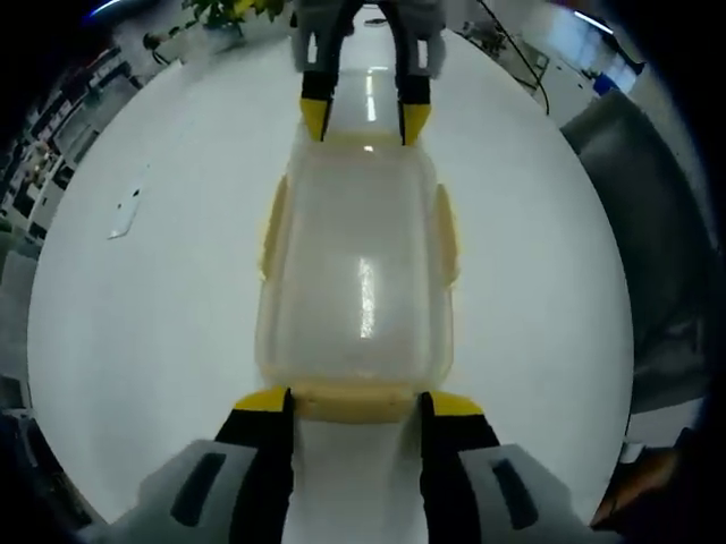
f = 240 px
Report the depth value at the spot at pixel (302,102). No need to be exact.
Approximately 13 cm.
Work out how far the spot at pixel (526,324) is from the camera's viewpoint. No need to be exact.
Approximately 14 cm.
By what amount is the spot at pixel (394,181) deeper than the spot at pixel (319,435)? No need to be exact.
Looks like 5 cm.
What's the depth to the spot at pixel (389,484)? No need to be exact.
Approximately 11 cm.
